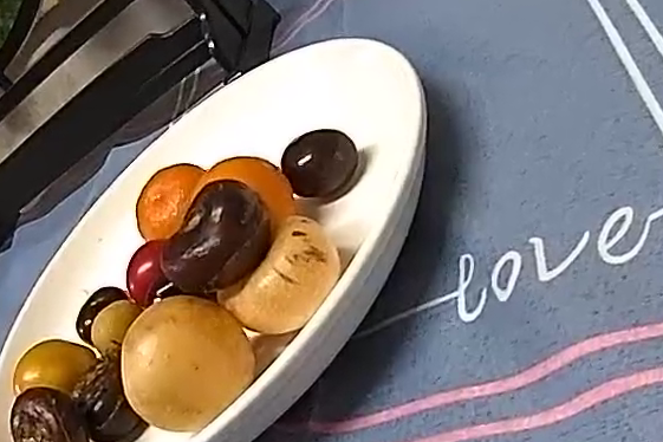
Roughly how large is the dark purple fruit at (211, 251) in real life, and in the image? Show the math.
Real span ≈ 4.1 cm
Edges: (186, 291), (253, 189)
Apparent span = sqrt((253 - 186)^2 + (291 - 189)^2) = 122 px
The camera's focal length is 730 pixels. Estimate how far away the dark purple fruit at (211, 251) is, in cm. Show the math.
Distance = focal length * real span / apparent span = 730 * 4.1 / 122 = 24.5 cm
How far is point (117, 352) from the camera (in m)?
0.293
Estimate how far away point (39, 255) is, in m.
0.523
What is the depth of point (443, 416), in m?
0.199
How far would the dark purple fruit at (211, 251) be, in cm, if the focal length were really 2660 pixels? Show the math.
Distance = focal length * real span / apparent span = 2660 * 4.1 / 122 = 89.4 cm
